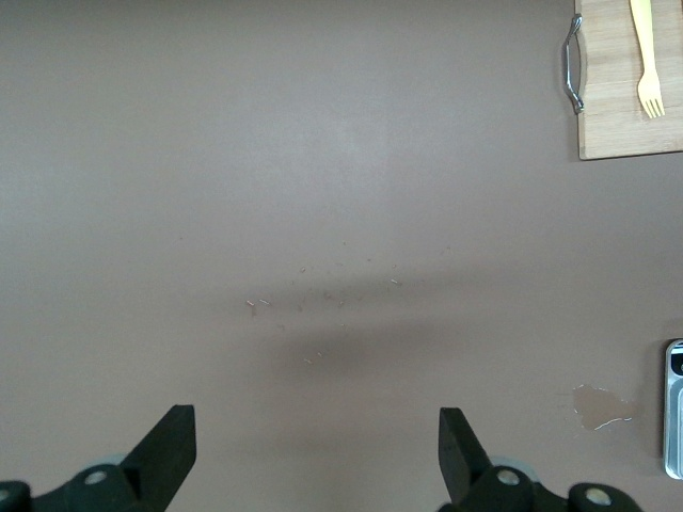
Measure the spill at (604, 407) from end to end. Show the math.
Physical span ≈ 8.8 cm
Edge pixels: (574, 407), (636, 407)
Span in pixels = 636 - 574 = 62 px
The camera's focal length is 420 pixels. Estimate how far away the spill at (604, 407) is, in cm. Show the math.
Distance = focal length · physical span / span in pixels = 420 · 8.8 / 62 = 59.6 cm
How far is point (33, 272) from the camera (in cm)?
58.2
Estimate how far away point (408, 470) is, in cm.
61.1
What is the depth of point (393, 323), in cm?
58.1
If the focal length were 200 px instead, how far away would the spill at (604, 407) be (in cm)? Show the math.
Distance = focal length · physical span / span in pixels = 200 · 8.8 / 62 = 28.4 cm
